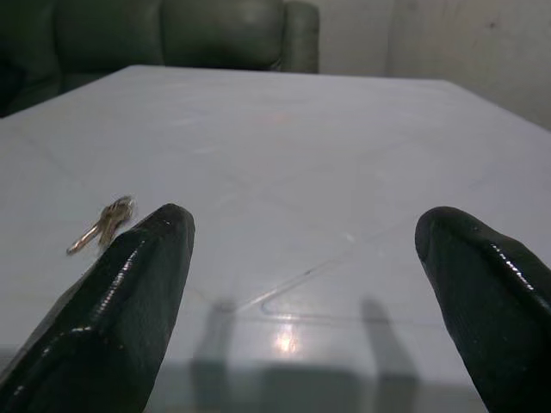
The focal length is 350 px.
### From where this photo was taken, how far away is the keys at x=103, y=223? Tell me briefly.
Depth: 0.259 meters.

### Is the camera more than 0.1 meters away from the point at x=291, y=168? True or false?
true

### How far apart are the point at x=276, y=287 and the keys at x=103, y=223 in real space, point to point? Tell me briefly.
Approximately 0.141 meters.

### Find the depth of the point at x=151, y=372. Tell me briefly.
Approximately 0.072 meters.

